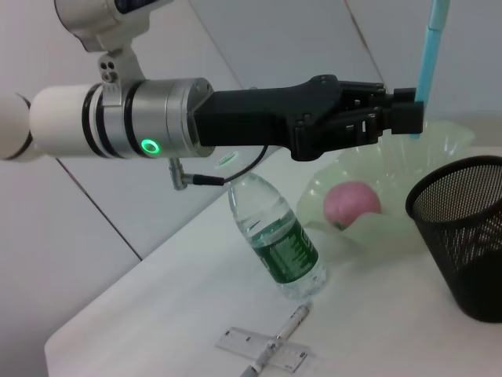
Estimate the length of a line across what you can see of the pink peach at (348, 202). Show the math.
Real size ~ 6.4 cm
Opposite edges: (324, 213), (374, 192)
Size in pixels = sqrt((374 - 324)**2 + (213 - 192)**2) = 54 px
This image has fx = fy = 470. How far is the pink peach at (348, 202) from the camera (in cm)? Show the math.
Depth = focal length * real size / size in pixels = 470 * 6.4 / 54 = 55.7 cm
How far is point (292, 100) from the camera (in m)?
0.345
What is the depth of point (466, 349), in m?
0.368
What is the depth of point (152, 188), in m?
0.942
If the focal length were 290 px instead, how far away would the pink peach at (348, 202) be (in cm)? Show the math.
Depth = focal length * real size / size in pixels = 290 * 6.4 / 54 = 34.4 cm
